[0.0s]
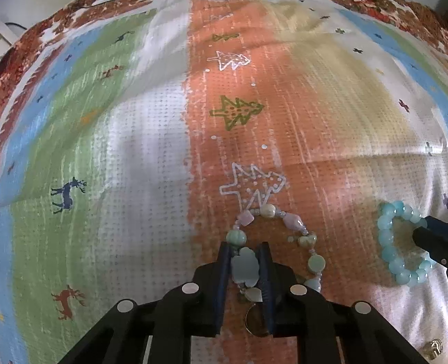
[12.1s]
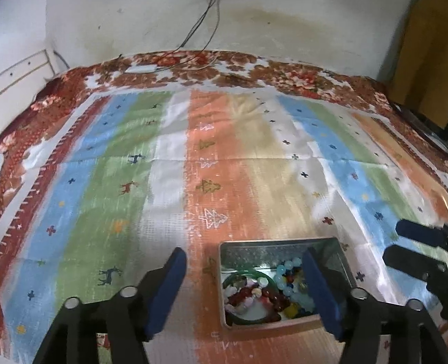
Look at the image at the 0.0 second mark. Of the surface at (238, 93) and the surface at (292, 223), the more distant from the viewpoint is the surface at (238, 93).
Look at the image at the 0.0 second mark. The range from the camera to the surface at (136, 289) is 10.4 centimetres.
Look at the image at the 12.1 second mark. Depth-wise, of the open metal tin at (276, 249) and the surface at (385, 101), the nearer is the open metal tin at (276, 249).
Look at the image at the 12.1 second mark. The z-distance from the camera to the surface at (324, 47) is 92.9 centimetres.
